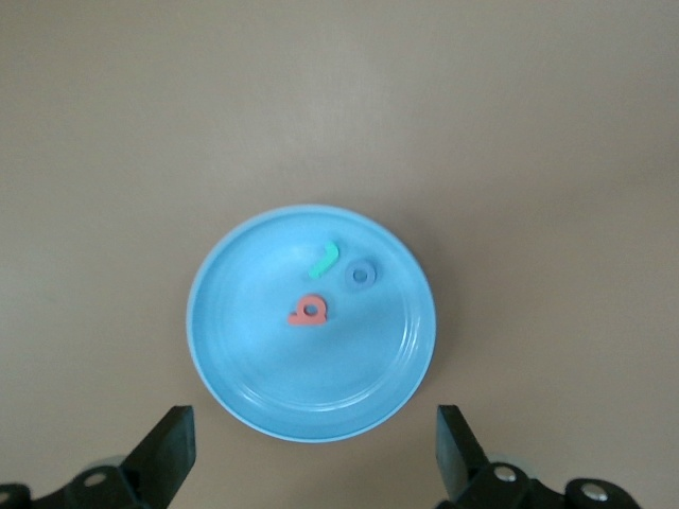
The blue plate at (302, 381) is located nineteen centimetres from the end effector's fingertips.
